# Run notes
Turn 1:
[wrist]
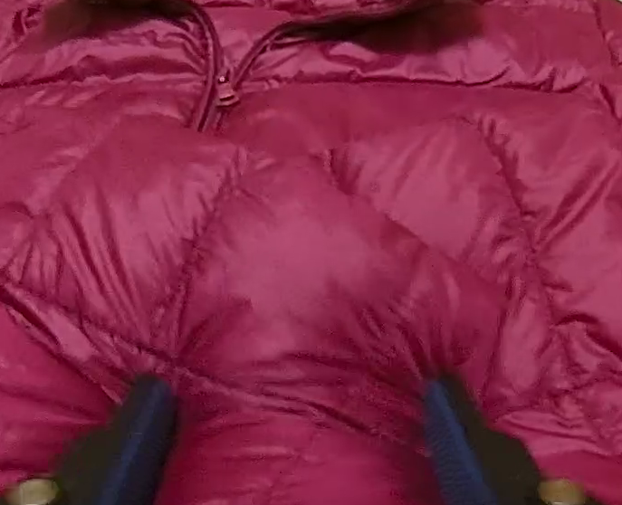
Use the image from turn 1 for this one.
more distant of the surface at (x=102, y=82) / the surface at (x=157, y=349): surface at (x=102, y=82)
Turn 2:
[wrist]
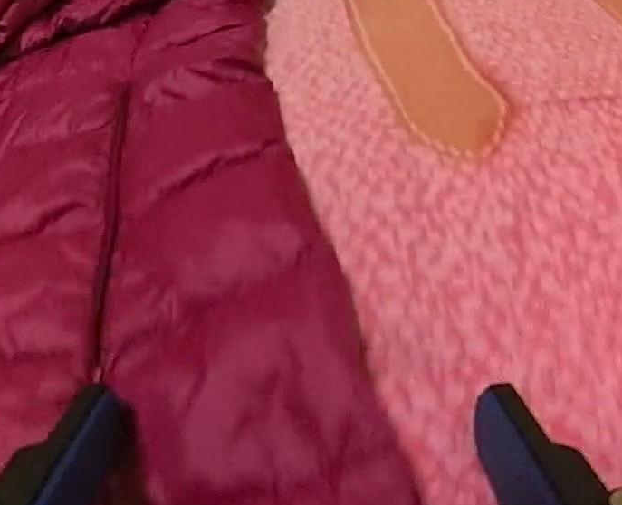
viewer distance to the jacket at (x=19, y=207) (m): 0.16
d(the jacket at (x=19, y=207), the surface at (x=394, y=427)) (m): 0.13
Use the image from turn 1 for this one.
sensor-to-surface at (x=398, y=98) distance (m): 0.18
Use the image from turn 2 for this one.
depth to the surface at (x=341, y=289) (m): 0.13
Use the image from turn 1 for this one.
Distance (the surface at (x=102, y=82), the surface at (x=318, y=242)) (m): 0.13
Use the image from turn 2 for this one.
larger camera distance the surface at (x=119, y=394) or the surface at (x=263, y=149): surface at (x=263, y=149)
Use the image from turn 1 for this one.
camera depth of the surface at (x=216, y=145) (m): 0.14
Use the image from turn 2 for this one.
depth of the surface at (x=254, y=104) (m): 0.18
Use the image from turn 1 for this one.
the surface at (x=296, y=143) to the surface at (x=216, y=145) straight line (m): 0.03
